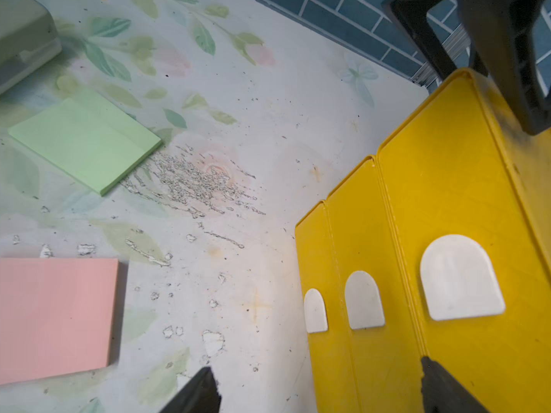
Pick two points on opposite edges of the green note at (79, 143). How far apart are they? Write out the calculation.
Real size ≈ 7.7 cm
Endpoints: (61, 168), (109, 102)
Size in pixels = √((109 - 61)² + (168 - 102)²) = 82 px
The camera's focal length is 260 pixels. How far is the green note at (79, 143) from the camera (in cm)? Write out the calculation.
Depth = focal length × real size / size in pixels = 260 × 7.7 / 82 = 24.4 cm
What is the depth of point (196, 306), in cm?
24.1
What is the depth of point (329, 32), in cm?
54.8
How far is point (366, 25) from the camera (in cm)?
54.7
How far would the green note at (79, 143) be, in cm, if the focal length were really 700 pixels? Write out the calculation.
Depth = focal length × real size / size in pixels = 700 × 7.7 / 82 = 65.7 cm
